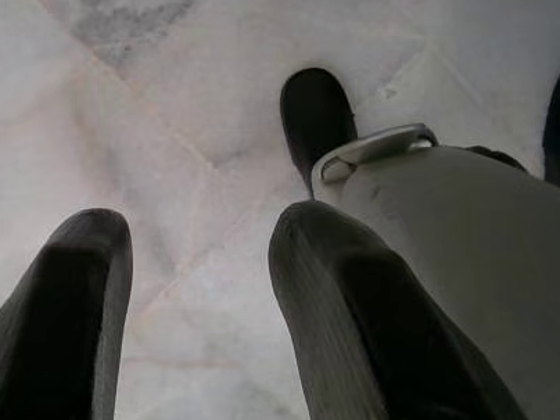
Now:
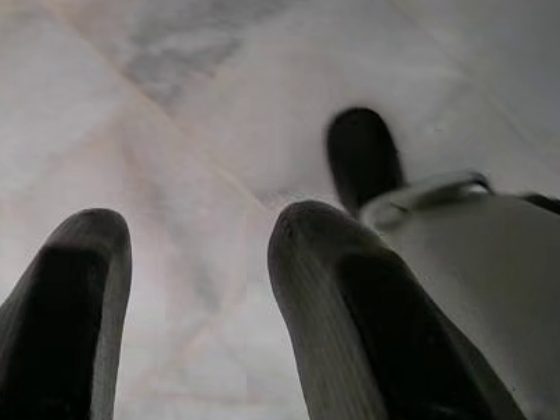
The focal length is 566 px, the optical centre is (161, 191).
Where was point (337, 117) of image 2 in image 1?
[291, 78]
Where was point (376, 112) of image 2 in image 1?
[330, 73]
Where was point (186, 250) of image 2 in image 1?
[141, 215]
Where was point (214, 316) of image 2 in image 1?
[169, 281]
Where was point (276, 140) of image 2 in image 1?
[230, 102]
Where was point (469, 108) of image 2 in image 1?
[421, 69]
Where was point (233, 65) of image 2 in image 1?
[186, 25]
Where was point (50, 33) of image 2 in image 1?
out of view
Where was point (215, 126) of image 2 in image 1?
[168, 89]
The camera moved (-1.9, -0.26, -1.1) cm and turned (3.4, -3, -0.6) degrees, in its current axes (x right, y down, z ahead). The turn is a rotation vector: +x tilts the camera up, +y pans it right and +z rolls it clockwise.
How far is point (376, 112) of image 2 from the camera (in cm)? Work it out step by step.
Match in image 1: (330, 73)
Lens distortion: small
Without the rotation = (330, 73) rotated by (-3.4, 3, 0.6) degrees = (362, 108)
Shift in x = 362 - 376 = -14 px
Pixels from centre = 362 - 161 = 201 px
Depth = (focal length * move right - pixels from centre * move ahead) / shift = (566 * (-1.9) - 201 * (-1.1)) / (-14) = (-1075.4 - (-221.1)) / (-14) = -854.3 / (-14) = 61.0 cm
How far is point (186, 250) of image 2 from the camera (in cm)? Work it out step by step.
Match in image 1: (141, 215)
Lens distortion: small
Without the rotation = (141, 215) rotated by (-3.4, 3, 0.6) degrees = (170, 249)
Shift in x = 170 - 186 = -16 px
Pixels from centre = 170 - 161 = 9 px
Depth = (focal length * move right - pixels from centre * move ahead) / shift = (566 * (-1.9) - 9 * (-1.1)) / (-16) = (-1075.4 - (-9.9)) / (-16) = -1065.5 / (-16) = 66.6 cm
